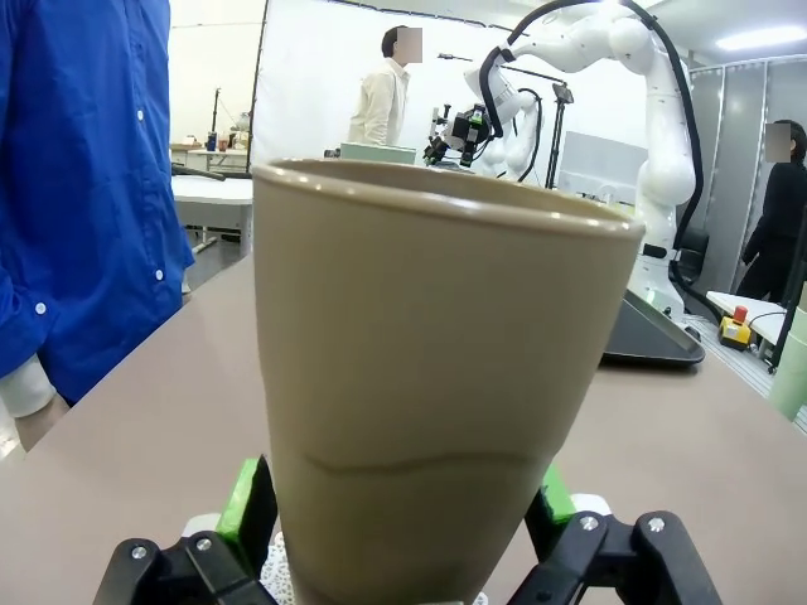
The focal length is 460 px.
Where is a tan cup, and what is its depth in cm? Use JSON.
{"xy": [435, 380], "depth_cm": 7.1}
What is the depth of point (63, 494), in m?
0.175
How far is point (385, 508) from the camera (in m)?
0.086
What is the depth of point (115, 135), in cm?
44.3
